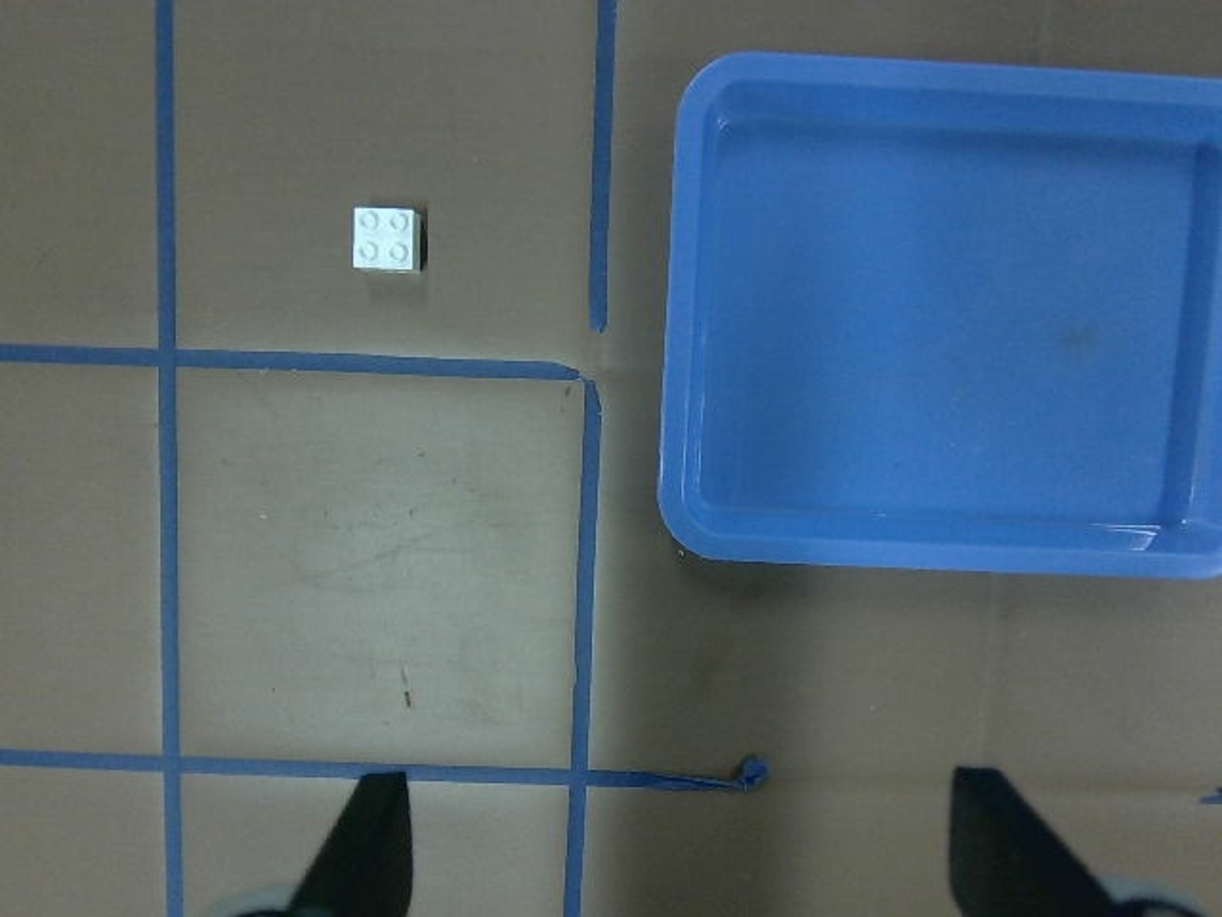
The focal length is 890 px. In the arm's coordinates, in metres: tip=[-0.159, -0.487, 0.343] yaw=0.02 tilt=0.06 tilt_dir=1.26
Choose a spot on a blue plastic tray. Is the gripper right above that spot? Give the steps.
Blue plastic tray: at (944, 329)
Where the gripper would land: (632, 524)
Error right in the image ≈ 0.179 m
Error up in the image ≈ 0.108 m
Image right, in the arm's axes = (cos(yaw), sin(yaw)) = (cos(0.02), sin(0.02)) = (1.000, 0.020)
Image up, in the arm's axes = (-sin(yaw), cos(yaw)) = (-0.020, 1.000)
Move = error right × image right + error up × image up = 0.179 × (1.000, 0.020) + 0.108 × (-0.020, 1.000) = (0.177, 0.112) m
New position = tip + move = (-0.159, -0.487) + (0.177, 0.112) = (0.018, -0.375) m
Distance to move = √(0.177² + 0.112²) = 0.209 m
Lined up (within 0.02 m)? 0.209 ≥ 0.02, so no
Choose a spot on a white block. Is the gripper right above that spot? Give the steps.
White block: at (384, 230)
Where the gripper would land: (632, 524)
Error right in the image ≈ -0.130 m
Error up in the image ≈ 0.166 m
Image right, in the arm's axes = (cos(yaw), sin(yaw)) = (cos(0.02), sin(0.02)) = (1.000, 0.020)
Image up, in the arm's axes = (-sin(yaw), cos(yaw)) = (-0.020, 1.000)
Move = error right × image right + error up × image up = -0.130 × (1.000, 0.020) + 0.166 × (-0.020, 1.000) = (-0.133, 0.163) m
New position = tip + move = (-0.159, -0.487) + (-0.133, 0.163) = (-0.292, -0.324) m
Distance to move = √((-0.133)² + 0.163²) = 0.210 m
Lined up (within 0.02 m)? 0.210 ≥ 0.02, so no
